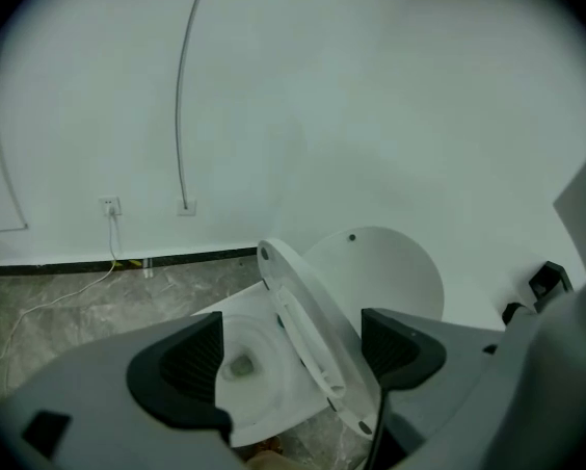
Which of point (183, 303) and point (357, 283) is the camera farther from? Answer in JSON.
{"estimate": "point (183, 303)"}

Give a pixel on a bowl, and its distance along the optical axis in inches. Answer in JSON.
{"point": [242, 367], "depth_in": 19}

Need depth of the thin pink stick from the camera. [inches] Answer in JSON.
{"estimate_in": null}

